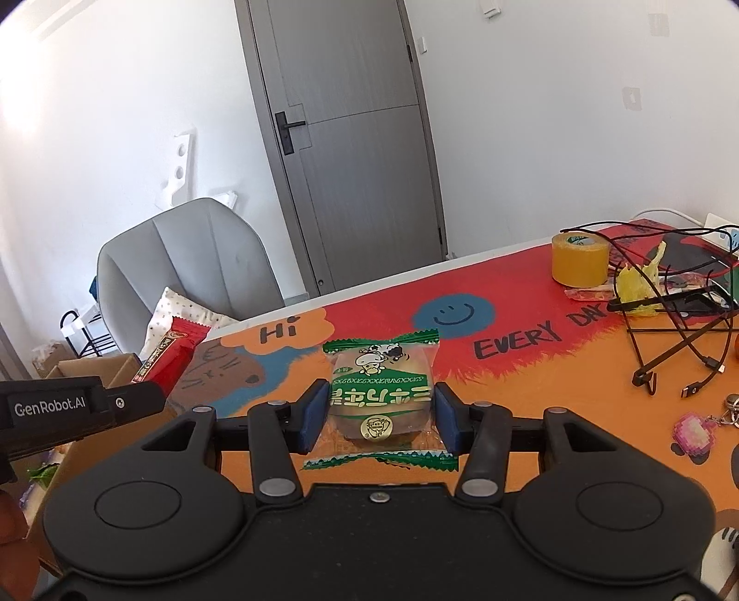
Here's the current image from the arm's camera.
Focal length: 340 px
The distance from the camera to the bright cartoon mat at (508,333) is 12.9 in.
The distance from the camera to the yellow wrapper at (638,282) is 11.7 in.
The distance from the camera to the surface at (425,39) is 50.1 in.
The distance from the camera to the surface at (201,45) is 46.4 in.
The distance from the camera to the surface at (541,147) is 34.3 in.
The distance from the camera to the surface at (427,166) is 68.7 in.
